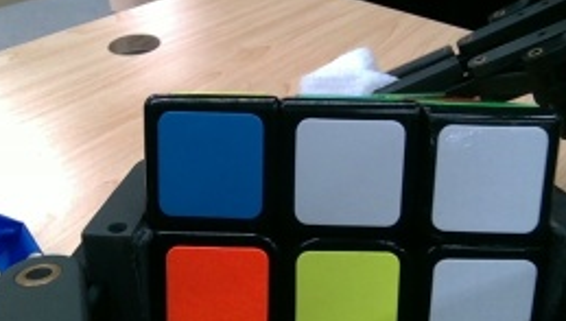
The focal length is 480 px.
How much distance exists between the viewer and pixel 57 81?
15.71 inches

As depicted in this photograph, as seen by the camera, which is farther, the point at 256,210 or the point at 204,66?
the point at 204,66

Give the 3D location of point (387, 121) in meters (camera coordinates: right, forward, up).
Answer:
(0.016, 0.073, 0.006)

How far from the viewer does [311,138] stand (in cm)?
7.3

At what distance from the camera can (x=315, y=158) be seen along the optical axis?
2.89 inches

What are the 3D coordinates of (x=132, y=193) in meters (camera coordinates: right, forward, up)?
(-0.028, 0.087, -0.006)

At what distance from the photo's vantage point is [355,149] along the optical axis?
0.073 meters

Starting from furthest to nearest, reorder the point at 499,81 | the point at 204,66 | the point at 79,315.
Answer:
the point at 204,66 → the point at 499,81 → the point at 79,315

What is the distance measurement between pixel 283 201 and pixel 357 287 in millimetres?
18

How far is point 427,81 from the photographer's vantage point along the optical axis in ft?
0.685

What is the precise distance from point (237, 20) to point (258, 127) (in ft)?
1.513

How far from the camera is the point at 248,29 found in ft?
1.603

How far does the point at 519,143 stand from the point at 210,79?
351 mm

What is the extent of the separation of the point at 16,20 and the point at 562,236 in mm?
2470

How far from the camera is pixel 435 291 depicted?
2.97 inches

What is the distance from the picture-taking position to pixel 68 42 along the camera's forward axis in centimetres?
46.3

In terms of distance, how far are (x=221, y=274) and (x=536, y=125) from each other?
0.177 feet

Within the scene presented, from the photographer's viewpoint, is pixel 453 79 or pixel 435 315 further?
pixel 453 79

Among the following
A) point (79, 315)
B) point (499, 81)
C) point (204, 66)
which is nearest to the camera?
point (79, 315)

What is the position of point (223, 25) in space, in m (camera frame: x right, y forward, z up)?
(-0.062, 0.499, 0.141)

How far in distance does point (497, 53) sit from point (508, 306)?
0.146 metres

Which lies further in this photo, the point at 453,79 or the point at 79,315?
the point at 453,79

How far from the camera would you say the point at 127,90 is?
1.276 feet
